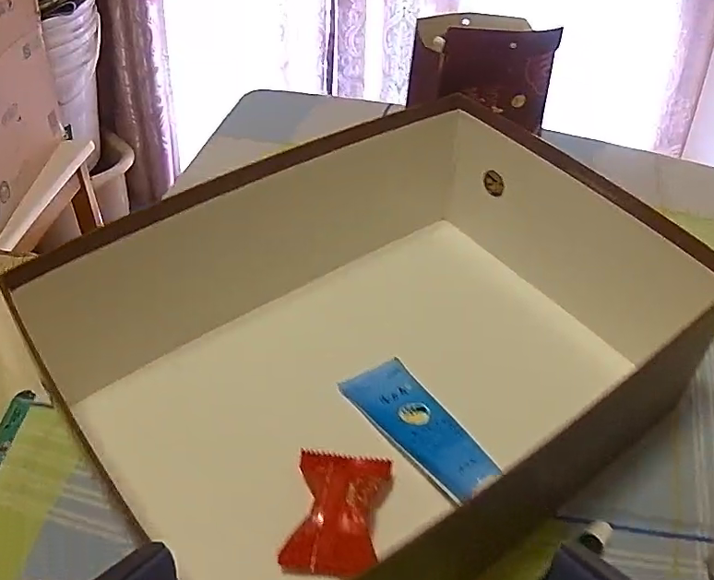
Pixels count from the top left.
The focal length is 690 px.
(1) Compare the red candy at (337, 525) with the blue tube at (420, 428): which one is closer to the camera?
Solution: The red candy is the nearer one.
(2) depth of point (118, 106)
Solution: Estimated at 1.582 m.
(3) Would you say point (278, 522) or point (82, 218) is farther from the camera?
Solution: Point (82, 218).
(4) What's the z-distance of point (672, 414) from the camera?
Solution: 0.410 m or so.
(5) please estimate depth for point (383, 92)
Solution: Around 1.500 m.
(6) Say which is nearer to the lens: point (497, 334) or point (42, 505).
Solution: Point (42, 505), it seems.
(7) The blue tube at (420, 428) and the red candy at (337, 525): distance?
Solution: 0.083 m
(8) Could you tell me how far apart point (383, 92) and point (42, 505) really are?
Solution: Roughly 1.303 m in a straight line.
